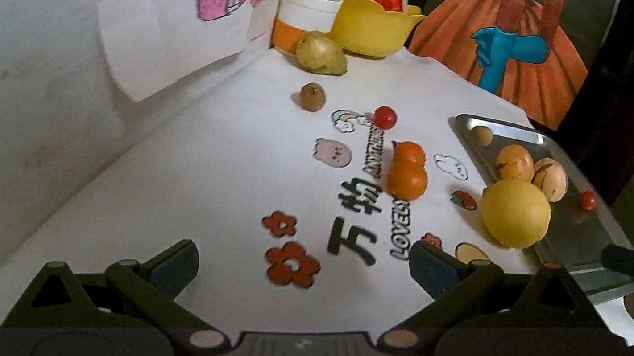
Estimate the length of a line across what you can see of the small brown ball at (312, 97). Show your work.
Actual span ≈ 2.8 cm
Edges: (312, 83), (312, 111)
Span in the image = 111 - 83 = 28 px
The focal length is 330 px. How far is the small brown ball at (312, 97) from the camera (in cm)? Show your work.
Depth = focal length × actual span / span in the image = 330 × 2.8 / 28 = 33.0 cm
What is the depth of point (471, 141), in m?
0.354
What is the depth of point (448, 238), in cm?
22.5
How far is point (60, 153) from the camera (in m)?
0.148
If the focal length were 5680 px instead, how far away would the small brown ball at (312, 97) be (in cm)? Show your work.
Depth = focal length × actual span / span in the image = 5680 × 2.8 / 28 = 568.0 cm
